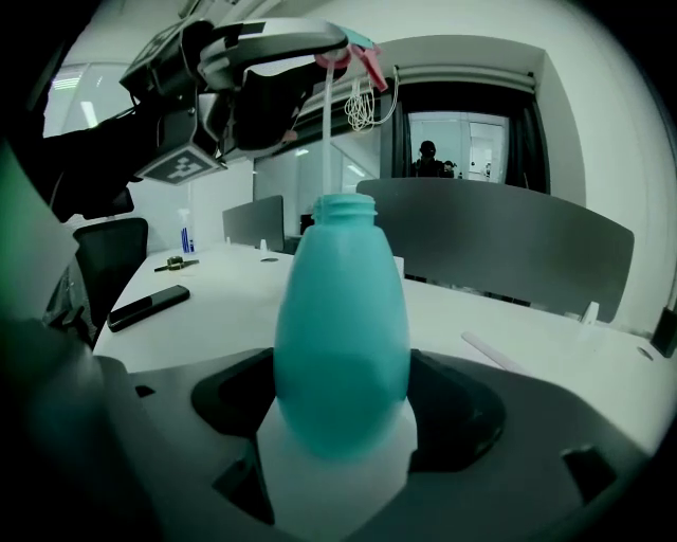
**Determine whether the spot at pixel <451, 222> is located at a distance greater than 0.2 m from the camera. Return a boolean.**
True

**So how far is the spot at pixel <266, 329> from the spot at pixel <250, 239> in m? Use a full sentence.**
The straight-line distance between the spot at pixel <266, 329> and the spot at pixel <250, 239> is 0.783 m.

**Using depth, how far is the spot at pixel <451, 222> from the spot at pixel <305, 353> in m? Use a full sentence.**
The distance of the spot at pixel <451, 222> from the spot at pixel <305, 353> is about 0.377 m.

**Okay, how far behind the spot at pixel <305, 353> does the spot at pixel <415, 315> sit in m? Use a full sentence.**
With the spot at pixel <305, 353> set to zero depth, the spot at pixel <415, 315> sits at 0.177 m.

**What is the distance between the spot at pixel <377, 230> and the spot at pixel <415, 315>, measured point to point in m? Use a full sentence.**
The straight-line distance between the spot at pixel <377, 230> and the spot at pixel <415, 315> is 0.214 m.

